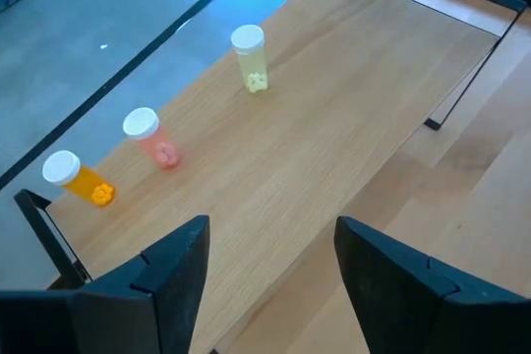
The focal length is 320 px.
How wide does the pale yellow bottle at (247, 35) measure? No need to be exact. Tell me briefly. My estimate is 2 centimetres.
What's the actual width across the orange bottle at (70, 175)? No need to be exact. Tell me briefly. Around 2 centimetres across.
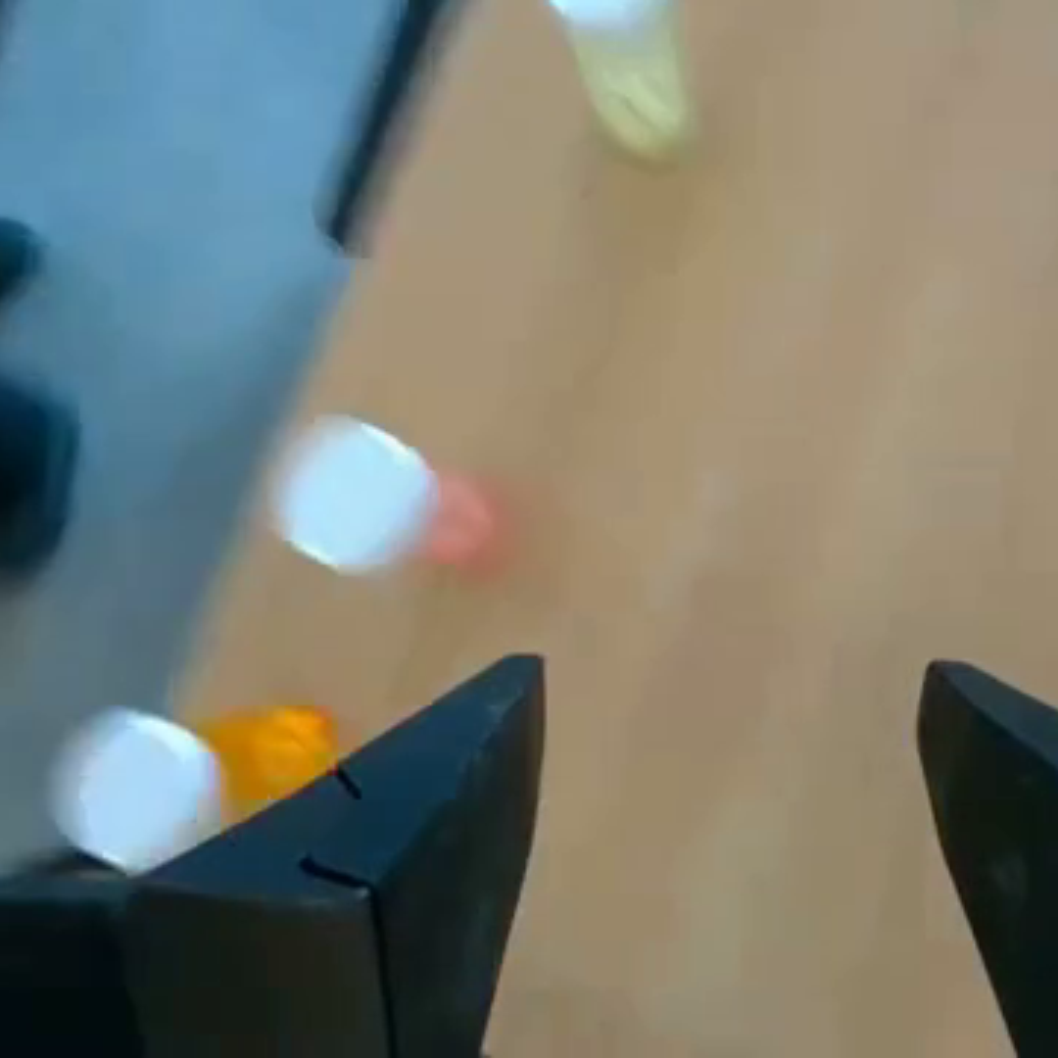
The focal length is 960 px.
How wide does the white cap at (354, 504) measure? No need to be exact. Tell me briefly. My estimate is 3 centimetres.
